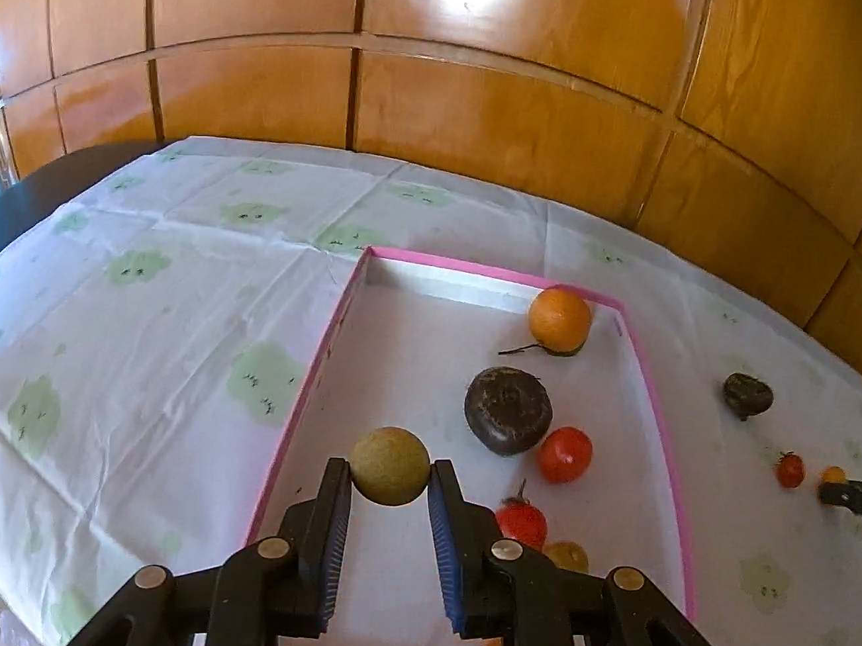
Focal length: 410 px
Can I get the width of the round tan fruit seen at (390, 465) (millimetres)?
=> About 22 mm across.
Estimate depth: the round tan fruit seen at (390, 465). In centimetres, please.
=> It's about 10.3 cm away.
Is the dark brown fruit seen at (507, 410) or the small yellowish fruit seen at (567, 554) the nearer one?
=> The small yellowish fruit, I think.
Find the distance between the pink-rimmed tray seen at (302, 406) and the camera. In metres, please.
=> Somewhere near 0.180 m.
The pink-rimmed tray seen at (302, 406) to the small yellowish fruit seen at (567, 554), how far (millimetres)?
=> I get 130 mm.
